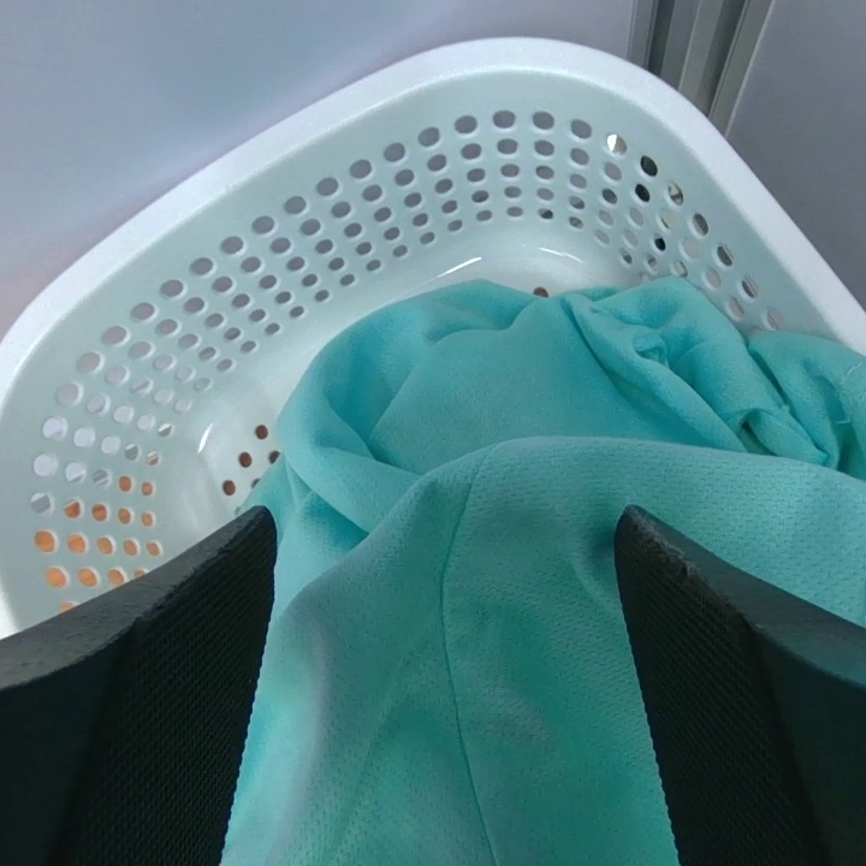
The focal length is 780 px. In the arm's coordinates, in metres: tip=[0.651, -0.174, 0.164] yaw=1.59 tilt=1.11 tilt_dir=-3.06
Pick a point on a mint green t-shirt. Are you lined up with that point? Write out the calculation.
Mint green t-shirt: pixel (559, 541)
Spot straight below the gripper: (459, 527)
Error right in the image: about 0.021 m
Error up in the image: about -0.003 m
Image right, in the arm's axes = (cos(yaw), sin(yaw)) = (cos(1.59), sin(1.59)) = (-0.019, 1.000)
Image up, in the arm's axes = (-sin(yaw), cos(yaw)) = (-1.000, -0.019)
Move = error right * image right + error up * image up = 0.021 * (-0.019, 1.000) + (-0.003) * (-1.000, -0.019) = (0.003, 0.021) m
New position = tip + move = (0.651, -0.174) + (0.003, 0.021) = (0.654, -0.153) m
Length of the move = sqrt(0.003^2 + 0.021^2) = 0.021 m
Lined up (within 0.02 m)? 0.021 >= 0.02, so no
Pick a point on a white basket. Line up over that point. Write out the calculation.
White basket: pixel (235, 271)
Spot straight below the gripper: (459, 527)
Error right in the image: about -0.083 m
Error up in the image: about 0.093 m
Image right, in the arm's axes = (cos(yaw), sin(yaw)) = (cos(1.59), sin(1.59)) = (-0.019, 1.000)
Image up, in the arm's axes = (-sin(yaw), cos(yaw)) = (-1.000, -0.019)
Move = error right * image right + error up * image up = -0.083 * (-0.019, 1.000) + 0.093 * (-1.000, -0.019) = (-0.091, -0.085) m
New position = tip + move = (0.651, -0.174) + (-0.091, -0.085) = (0.560, -0.259) m
Length of the move = sqrt((-0.091)^2 + (-0.085)^2) = 0.125 m
Lined up already (within 0.02 m)? 0.125 >= 0.02, so no
